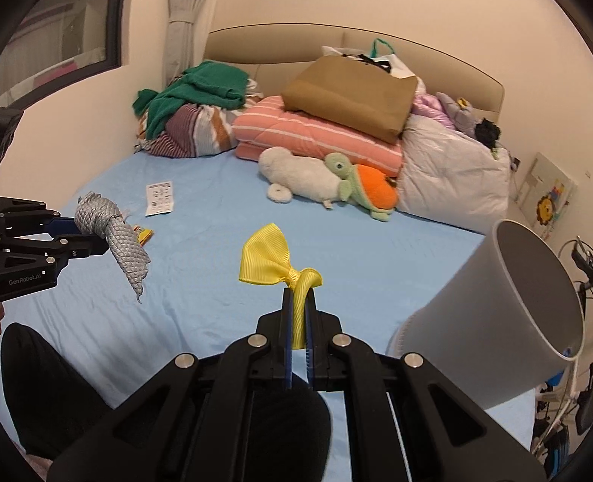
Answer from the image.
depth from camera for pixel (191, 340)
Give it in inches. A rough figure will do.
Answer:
14 inches
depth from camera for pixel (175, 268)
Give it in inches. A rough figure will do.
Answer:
18 inches
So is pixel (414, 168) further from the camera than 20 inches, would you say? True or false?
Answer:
true
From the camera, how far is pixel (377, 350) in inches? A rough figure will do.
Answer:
15 inches
